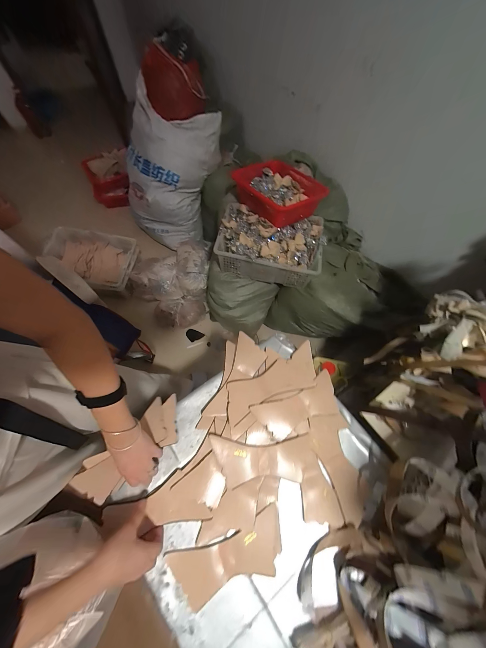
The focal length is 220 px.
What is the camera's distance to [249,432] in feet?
1.700

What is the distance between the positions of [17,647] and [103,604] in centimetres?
17.7

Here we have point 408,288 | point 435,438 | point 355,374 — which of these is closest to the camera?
point 435,438

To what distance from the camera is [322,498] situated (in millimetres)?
482

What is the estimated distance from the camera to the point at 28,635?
0.252 m

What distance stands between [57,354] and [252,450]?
414 mm

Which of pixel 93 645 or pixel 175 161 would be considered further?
pixel 175 161

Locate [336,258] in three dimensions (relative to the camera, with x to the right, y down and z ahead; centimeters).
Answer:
(47.3, -33.3, 113.1)

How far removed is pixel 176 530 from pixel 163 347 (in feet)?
3.286

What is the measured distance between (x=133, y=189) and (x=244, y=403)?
4.932 ft

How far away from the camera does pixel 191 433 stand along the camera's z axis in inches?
20.91

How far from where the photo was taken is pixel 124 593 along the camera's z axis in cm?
44.5

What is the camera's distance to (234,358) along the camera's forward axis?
23.40 inches

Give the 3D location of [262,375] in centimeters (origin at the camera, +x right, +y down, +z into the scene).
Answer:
(5.1, 13.3, 58.0)

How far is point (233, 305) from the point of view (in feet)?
3.880

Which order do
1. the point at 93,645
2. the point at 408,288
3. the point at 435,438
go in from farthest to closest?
the point at 408,288 > the point at 435,438 > the point at 93,645

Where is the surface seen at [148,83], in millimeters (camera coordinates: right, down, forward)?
(-569, -1453, 1353)

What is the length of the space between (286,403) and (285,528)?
259mm

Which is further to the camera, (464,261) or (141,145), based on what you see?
(141,145)

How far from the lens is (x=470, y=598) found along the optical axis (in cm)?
29.9

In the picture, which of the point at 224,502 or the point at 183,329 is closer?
the point at 224,502

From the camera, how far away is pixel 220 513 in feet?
1.502

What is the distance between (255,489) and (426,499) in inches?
12.08
